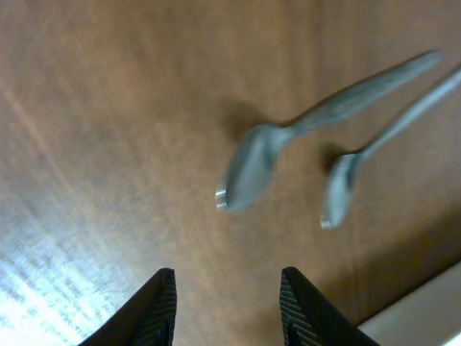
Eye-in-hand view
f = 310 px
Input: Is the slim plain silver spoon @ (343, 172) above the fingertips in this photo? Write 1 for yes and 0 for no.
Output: 1.
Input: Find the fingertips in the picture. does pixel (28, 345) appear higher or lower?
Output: Lower.
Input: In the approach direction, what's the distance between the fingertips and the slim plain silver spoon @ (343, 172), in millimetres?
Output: 65 millimetres.
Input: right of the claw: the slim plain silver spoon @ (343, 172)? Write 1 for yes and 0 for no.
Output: 1
